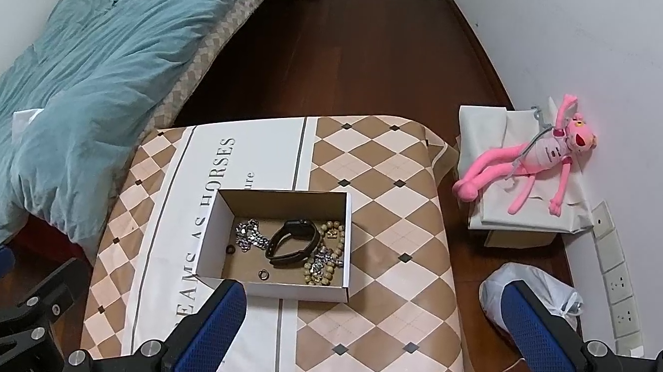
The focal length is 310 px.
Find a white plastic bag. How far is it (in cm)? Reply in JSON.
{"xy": [562, 300], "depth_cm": 61.0}
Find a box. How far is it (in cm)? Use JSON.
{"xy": [232, 205], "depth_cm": 38.8}
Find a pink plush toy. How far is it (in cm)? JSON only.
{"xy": [573, 135], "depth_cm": 64.4}
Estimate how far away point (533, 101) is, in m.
0.976
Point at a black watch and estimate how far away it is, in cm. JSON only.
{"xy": [304, 230], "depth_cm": 38.7}
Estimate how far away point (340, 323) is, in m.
0.345
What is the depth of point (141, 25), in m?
0.557
